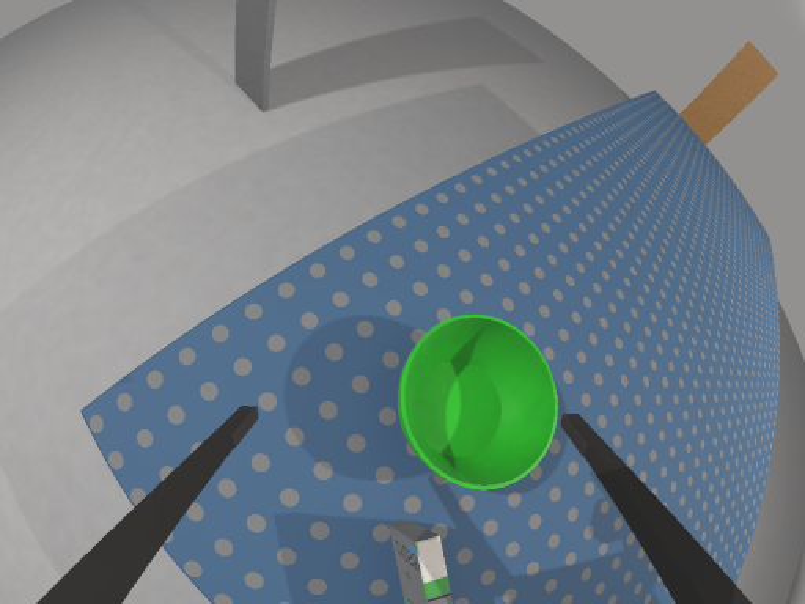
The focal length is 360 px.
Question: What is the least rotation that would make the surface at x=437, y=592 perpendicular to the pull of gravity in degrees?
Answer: 0

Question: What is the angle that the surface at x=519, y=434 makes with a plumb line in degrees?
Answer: 28

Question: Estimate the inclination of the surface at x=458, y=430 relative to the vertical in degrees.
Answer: 90

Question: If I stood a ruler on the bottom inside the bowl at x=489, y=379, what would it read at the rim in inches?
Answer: 1.7

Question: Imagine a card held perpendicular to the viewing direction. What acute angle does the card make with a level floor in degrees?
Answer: 29

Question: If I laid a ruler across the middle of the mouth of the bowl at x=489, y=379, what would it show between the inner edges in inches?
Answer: 4.2

